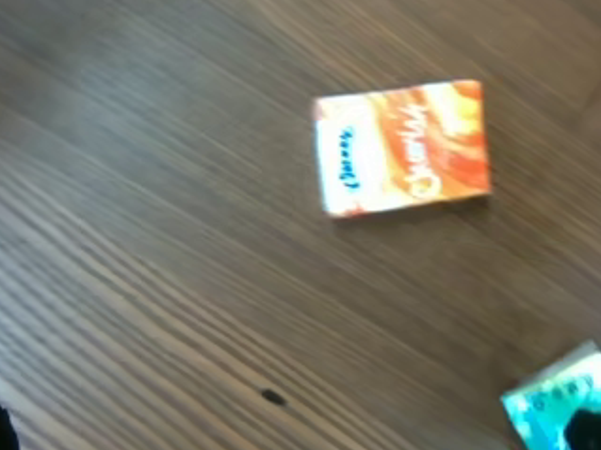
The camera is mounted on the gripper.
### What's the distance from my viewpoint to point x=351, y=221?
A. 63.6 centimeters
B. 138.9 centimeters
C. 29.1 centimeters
C. 29.1 centimeters

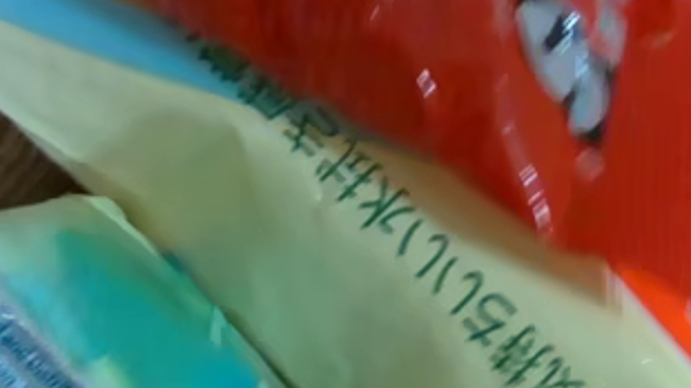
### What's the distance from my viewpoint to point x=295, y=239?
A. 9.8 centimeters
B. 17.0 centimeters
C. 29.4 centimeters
A. 9.8 centimeters

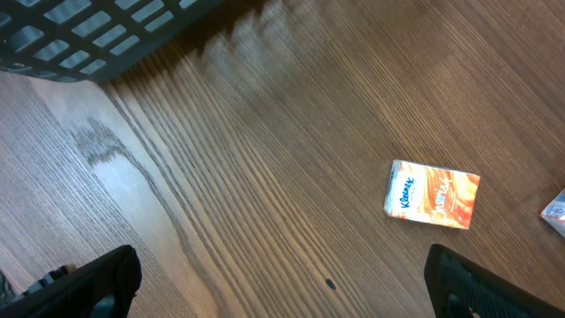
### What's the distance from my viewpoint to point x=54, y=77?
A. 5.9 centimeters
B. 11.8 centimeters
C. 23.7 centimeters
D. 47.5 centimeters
C. 23.7 centimeters

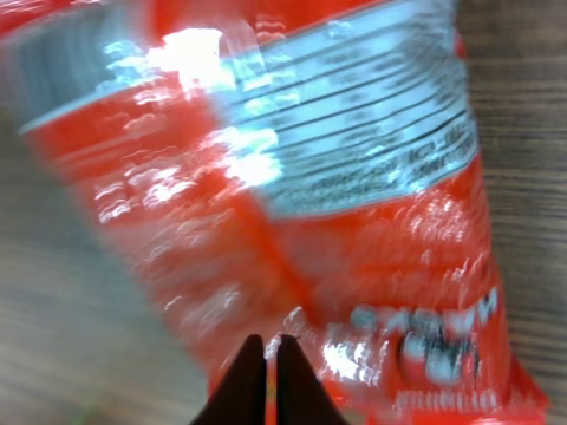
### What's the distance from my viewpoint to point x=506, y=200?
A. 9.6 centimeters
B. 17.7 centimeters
A. 9.6 centimeters

